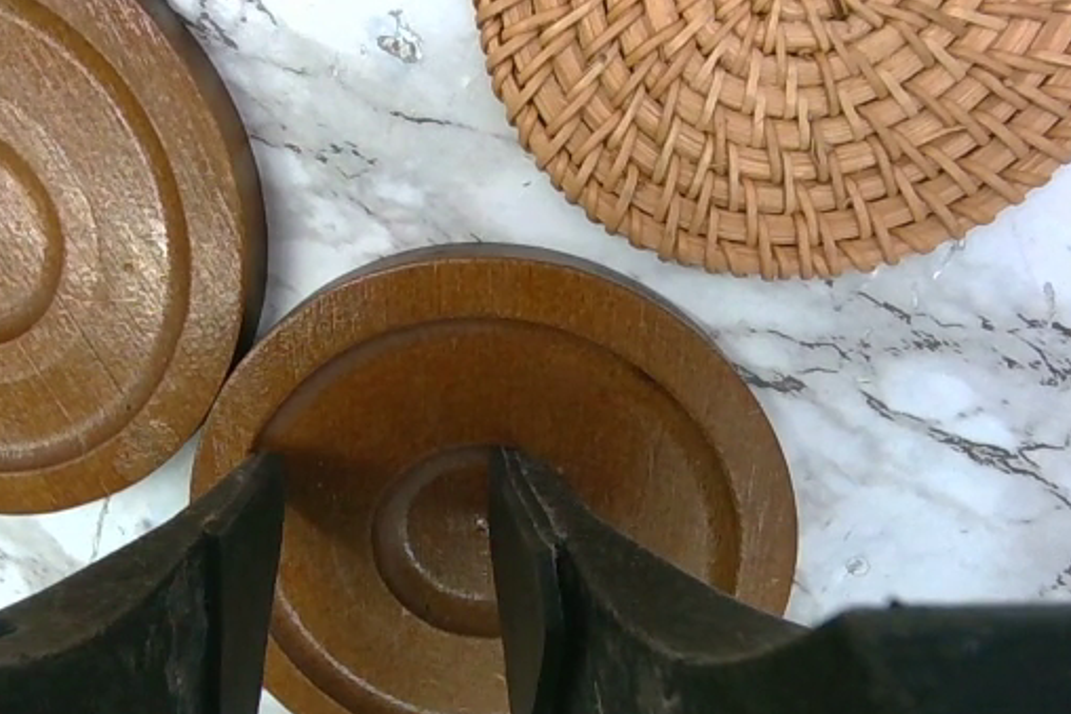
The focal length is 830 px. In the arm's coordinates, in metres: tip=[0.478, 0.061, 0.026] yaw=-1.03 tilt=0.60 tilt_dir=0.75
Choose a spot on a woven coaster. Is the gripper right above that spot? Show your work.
Woven coaster: at (800, 43)
Where the gripper would land: (385, 462)
Offset right in the picture ≈ 0.062 m
Offset up in the picture ≈ 0.071 m
Picture right, in the arm's axes = (cos(yaw), sin(yaw)) = (cos(-1.03), sin(-1.03)) = (0.515, -0.857)
Picture up, in the arm's axes = (-sin(yaw), cos(yaw)) = (0.857, 0.515)
Move = offset right * picture right + offset up * picture up = 0.062 * (0.515, -0.857) + 0.071 * (0.857, 0.515) = (0.093, -0.017) m
Target = tip + move = (0.478, 0.061) + (0.093, -0.017) = (0.571, 0.044) m
Length of the move = sqrt(0.093^2 + (-0.017)^2) = 0.095 m
Lined up (within 0.02 m)? 0.095 >= 0.02, so no
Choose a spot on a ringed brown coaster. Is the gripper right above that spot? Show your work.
Ringed brown coaster: at (631, 401)
Where the gripper would land: (385, 462)
Offset right in the picture ≈ 0.042 m
Offset up in the picture ≈ 0.014 m
Picture right, in the arm's axes = (cos(yaw), sin(yaw)) = (cos(-1.03), sin(-1.03)) = (0.515, -0.857)
Picture up, in the arm's axes = (-sin(yaw), cos(yaw)) = (0.857, 0.515)
Move = offset right * picture right + offset up * picture up = 0.042 * (0.515, -0.857) + 0.014 * (0.857, 0.515) = (0.034, -0.029) m
Target = tip + move = (0.478, 0.061) + (0.034, -0.029) = (0.512, 0.032) m
Length of the move = sqrt(0.034^2 + (-0.029)^2) = 0.045 m
Lined up (within 0.02 m)? 0.045 >= 0.02, so no
